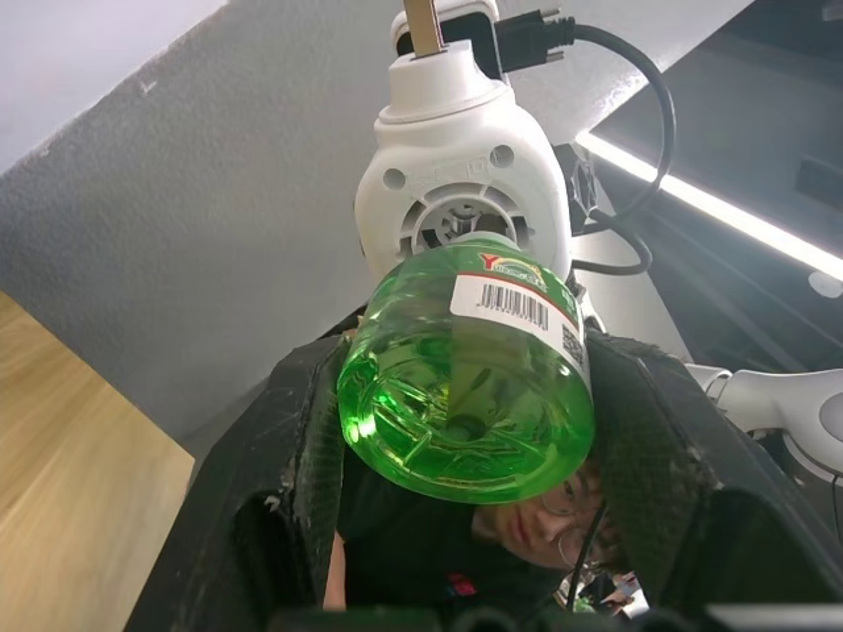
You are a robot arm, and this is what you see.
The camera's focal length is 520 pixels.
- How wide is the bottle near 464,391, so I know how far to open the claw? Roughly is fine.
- The bottle near 464,391: about 4 cm.
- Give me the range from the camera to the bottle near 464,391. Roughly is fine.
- 8 cm from the camera.
